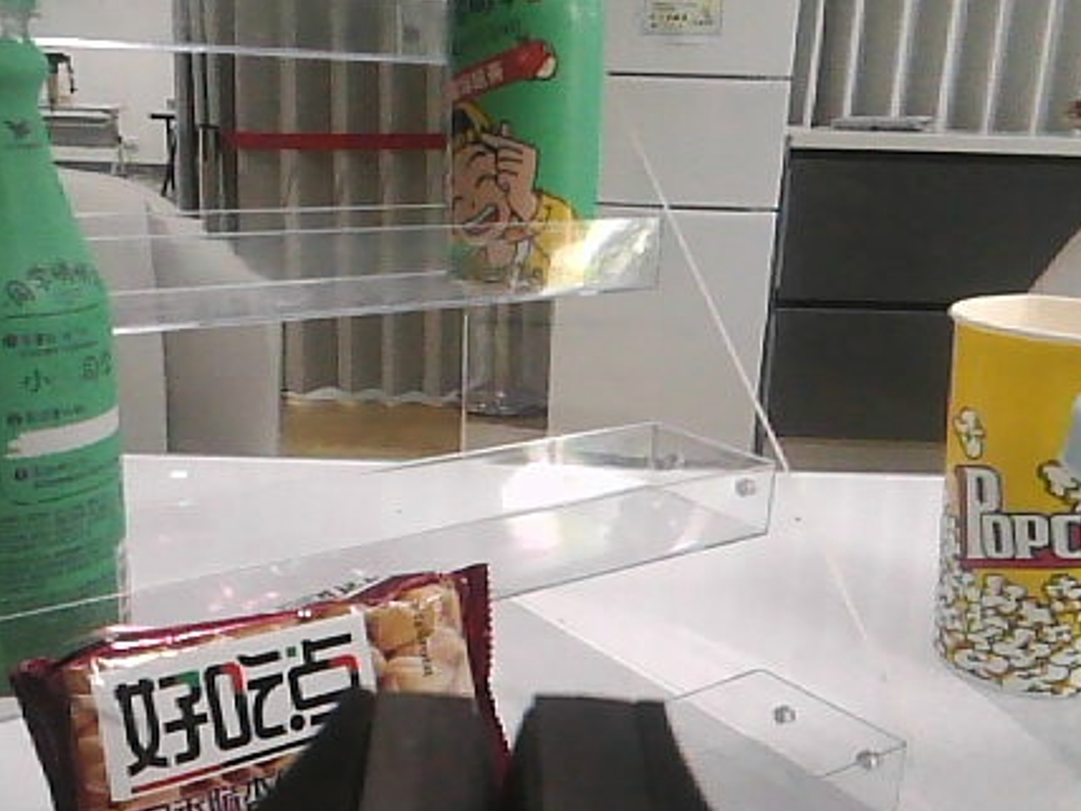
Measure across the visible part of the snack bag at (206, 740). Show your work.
Physical span ≈ 13.6 cm
Endpoints: (53, 800), (489, 632)
Span in the image = √((489 - 53)² + (800 - 632)²) = 467 px
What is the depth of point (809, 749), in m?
0.541
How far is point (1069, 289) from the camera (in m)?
1.635
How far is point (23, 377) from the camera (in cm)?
32.9
